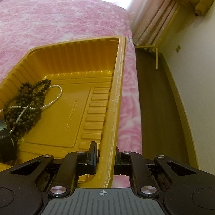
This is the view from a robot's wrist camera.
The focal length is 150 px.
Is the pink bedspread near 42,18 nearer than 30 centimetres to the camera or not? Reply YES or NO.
NO
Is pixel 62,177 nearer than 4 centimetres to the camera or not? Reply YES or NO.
NO
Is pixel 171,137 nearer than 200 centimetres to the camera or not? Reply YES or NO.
YES
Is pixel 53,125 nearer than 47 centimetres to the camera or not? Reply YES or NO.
YES
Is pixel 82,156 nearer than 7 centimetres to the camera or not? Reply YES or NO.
NO
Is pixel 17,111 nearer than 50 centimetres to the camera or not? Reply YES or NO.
YES
